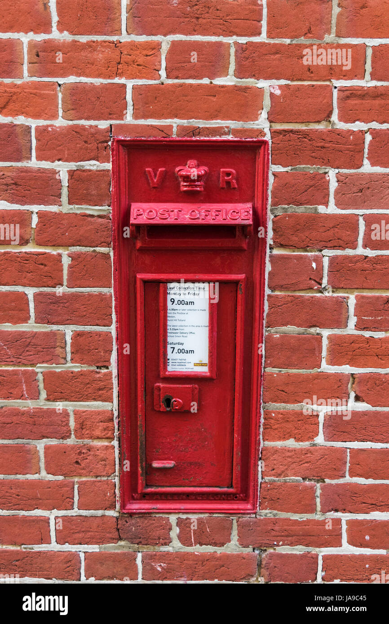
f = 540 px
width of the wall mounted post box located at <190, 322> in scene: 23.9 cm
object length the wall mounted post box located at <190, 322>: 62.6 cm
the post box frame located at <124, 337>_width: 24.9 cm
